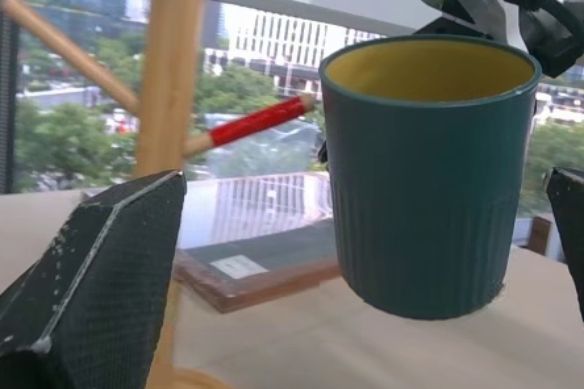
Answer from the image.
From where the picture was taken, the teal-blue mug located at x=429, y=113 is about 16.2 cm away.
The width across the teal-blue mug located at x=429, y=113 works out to 6.9 cm.
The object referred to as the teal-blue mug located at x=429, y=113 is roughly 11.2 cm long.
